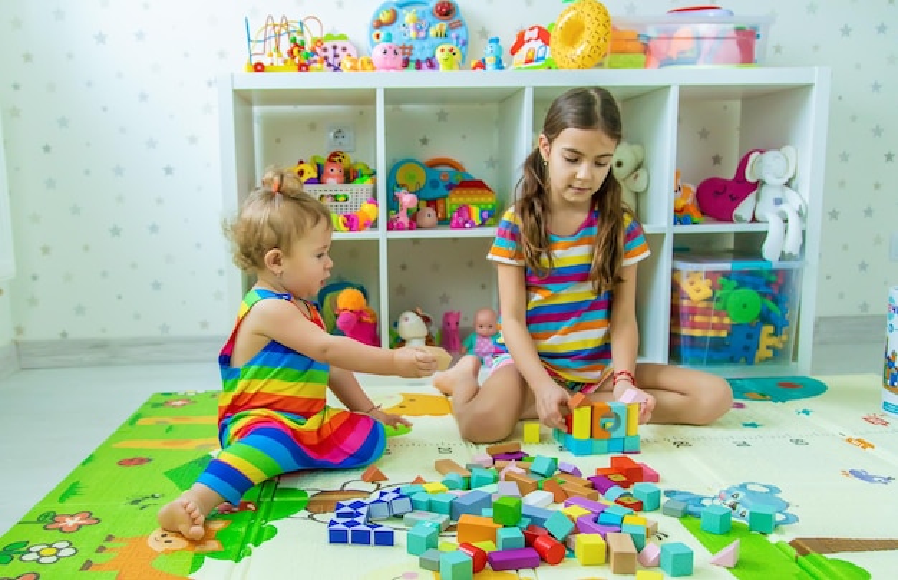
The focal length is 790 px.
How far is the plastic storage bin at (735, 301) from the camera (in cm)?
203.5
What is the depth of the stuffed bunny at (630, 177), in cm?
214.6
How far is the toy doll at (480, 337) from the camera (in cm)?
217.4
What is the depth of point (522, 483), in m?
1.222
